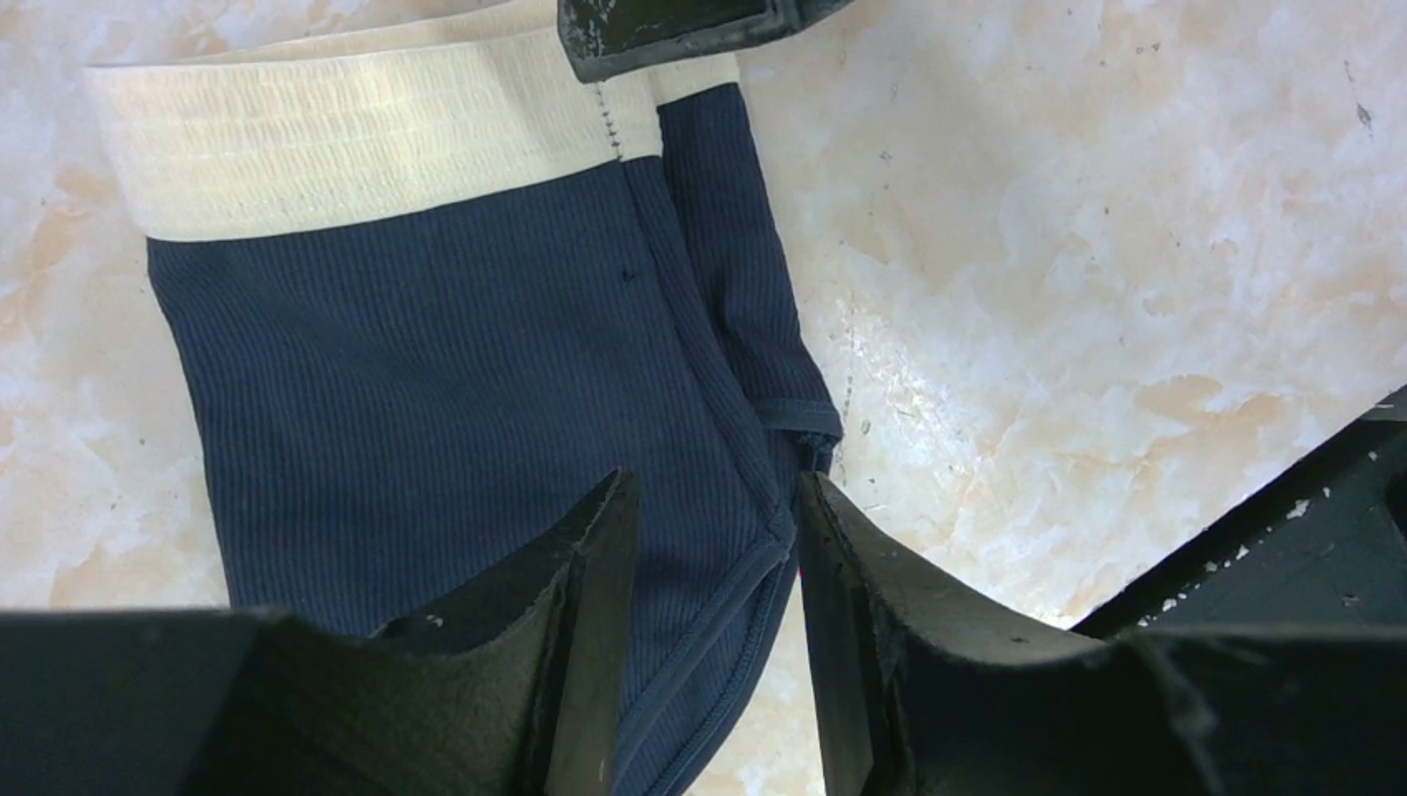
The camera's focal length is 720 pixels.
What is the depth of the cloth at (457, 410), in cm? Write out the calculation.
True span ≈ 15.6 cm
Opposite edges: (206, 480), (796, 316)
Span in pixels = √((796 - 206)² + (480 - 316)²) = 612 px
Distance from the camera = focal length · true span / span in pixels = 720 · 15.6 / 612 = 18.4 cm
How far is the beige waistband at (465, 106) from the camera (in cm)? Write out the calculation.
True span ≈ 15.2 cm
Opposite edges: (113, 162), (734, 64)
Span in pixels = √((734 - 113)² + (162 - 64)²) = 629 px
Distance from the camera = focal length · true span / span in pixels = 720 · 15.2 / 629 = 17.4 cm
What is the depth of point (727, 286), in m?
0.189
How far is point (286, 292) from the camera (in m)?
0.172
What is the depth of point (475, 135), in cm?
17.3
